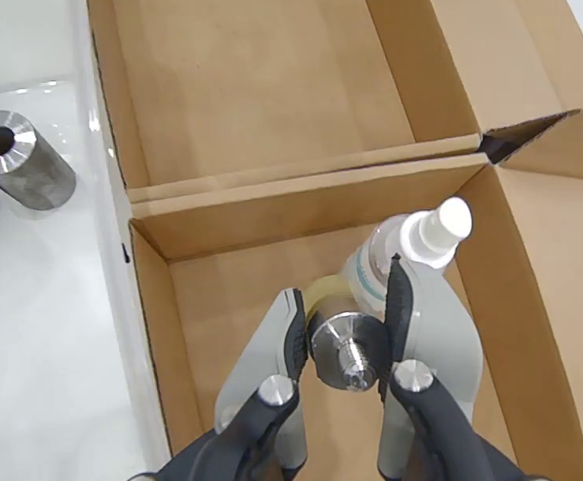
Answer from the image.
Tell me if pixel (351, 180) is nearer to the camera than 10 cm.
no
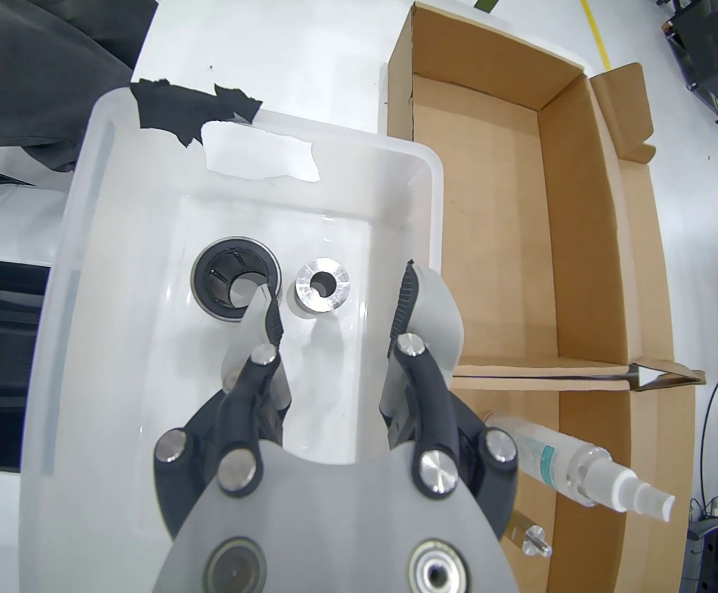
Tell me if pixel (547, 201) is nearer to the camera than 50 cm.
yes
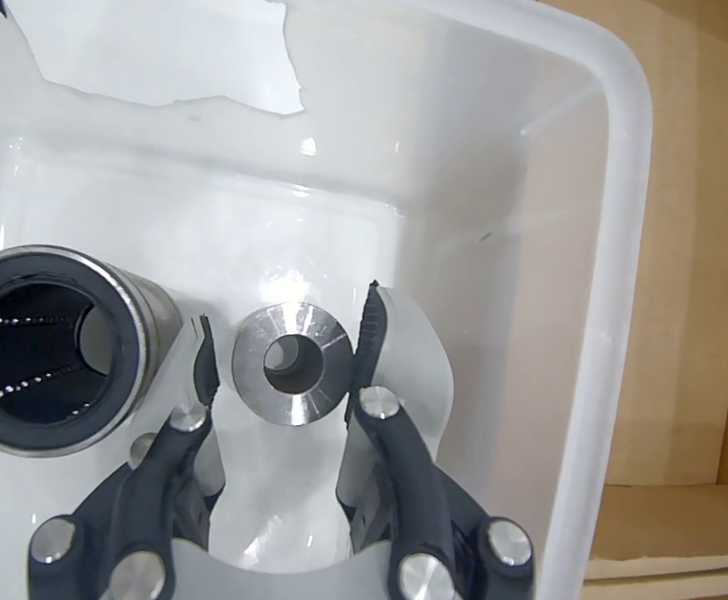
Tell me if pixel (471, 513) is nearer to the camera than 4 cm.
no
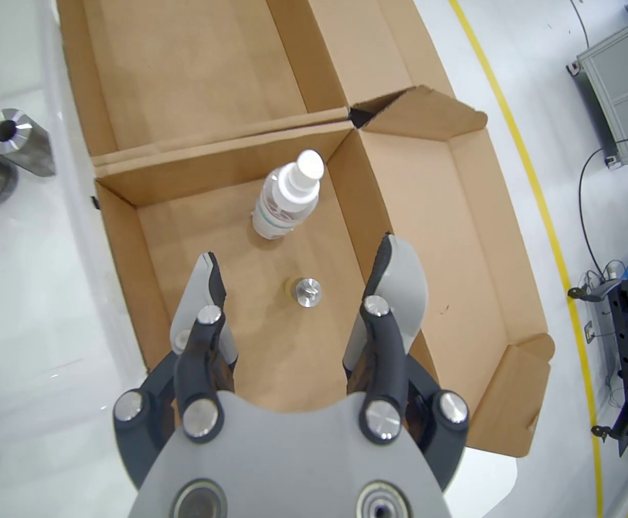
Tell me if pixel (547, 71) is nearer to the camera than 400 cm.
yes
